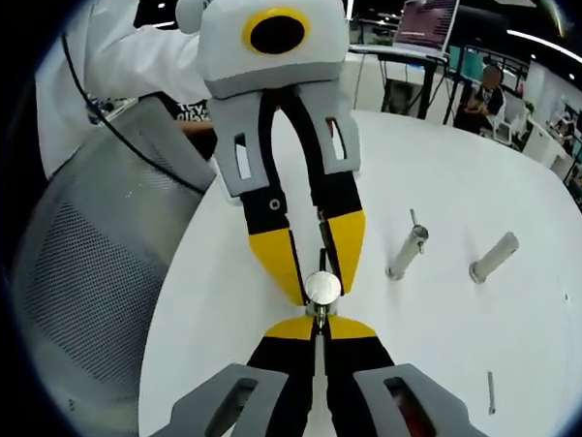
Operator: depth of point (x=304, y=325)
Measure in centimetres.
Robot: That's 9.6 centimetres.
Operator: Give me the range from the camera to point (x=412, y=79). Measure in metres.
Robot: Close to 1.282 metres.
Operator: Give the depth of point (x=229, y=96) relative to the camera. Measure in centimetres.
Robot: That's 9.7 centimetres.
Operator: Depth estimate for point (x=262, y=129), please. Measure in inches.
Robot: 4.3 inches or so.
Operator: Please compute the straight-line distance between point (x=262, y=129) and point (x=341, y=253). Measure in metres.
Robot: I'd say 0.081 metres.
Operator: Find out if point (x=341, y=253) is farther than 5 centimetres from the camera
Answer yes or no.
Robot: yes
